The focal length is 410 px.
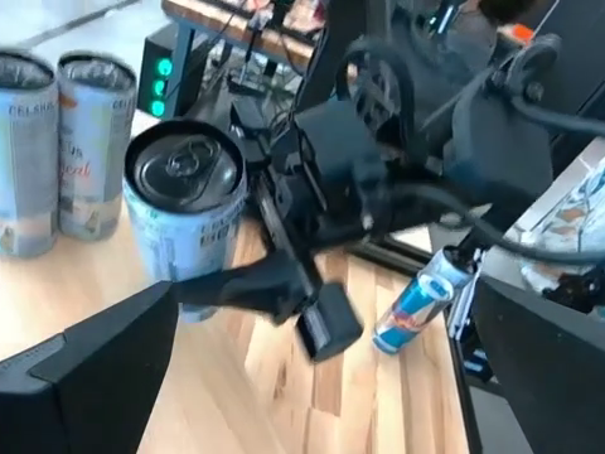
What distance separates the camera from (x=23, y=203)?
29.5 cm

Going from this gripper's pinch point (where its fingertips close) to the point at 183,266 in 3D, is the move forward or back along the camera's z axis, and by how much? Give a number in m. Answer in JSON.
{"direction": "forward", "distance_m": 0.113}

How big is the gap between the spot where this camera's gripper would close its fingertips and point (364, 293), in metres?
0.60

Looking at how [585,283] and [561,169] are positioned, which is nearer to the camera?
[561,169]

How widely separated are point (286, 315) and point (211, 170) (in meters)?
0.10

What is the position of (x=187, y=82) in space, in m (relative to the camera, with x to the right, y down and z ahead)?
(-0.600, -0.749, 2.096)

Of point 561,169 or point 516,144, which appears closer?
point 516,144

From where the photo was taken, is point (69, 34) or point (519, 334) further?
point (69, 34)

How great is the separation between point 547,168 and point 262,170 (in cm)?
17.1

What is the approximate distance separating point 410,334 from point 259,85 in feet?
7.11

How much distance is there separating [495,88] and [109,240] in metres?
0.34

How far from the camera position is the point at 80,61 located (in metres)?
0.30

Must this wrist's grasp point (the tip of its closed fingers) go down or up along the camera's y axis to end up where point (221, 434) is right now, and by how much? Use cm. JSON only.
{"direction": "down", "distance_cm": 13.3}

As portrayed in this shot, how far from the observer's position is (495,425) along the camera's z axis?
611 mm

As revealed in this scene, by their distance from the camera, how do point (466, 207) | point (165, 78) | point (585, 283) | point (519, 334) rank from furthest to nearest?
point (165, 78), point (585, 283), point (466, 207), point (519, 334)

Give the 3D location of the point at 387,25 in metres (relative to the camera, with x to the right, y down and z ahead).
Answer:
(0.075, -0.178, 0.363)

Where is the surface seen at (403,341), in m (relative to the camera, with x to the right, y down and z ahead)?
(0.145, 0.164, 0.591)

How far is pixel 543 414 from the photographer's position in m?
0.08

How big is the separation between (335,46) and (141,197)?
403 millimetres

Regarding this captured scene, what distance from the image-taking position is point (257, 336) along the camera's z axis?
1.794 feet

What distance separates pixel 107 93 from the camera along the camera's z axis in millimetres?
284

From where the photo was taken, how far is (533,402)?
0.280 ft

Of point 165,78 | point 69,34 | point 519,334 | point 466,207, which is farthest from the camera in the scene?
point 69,34

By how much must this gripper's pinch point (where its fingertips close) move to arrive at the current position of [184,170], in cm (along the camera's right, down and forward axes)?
(-6.5, -4.8, 9.3)

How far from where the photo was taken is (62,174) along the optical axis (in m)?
0.32

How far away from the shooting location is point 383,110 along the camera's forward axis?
0.969 ft

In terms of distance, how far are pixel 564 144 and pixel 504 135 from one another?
43.9cm
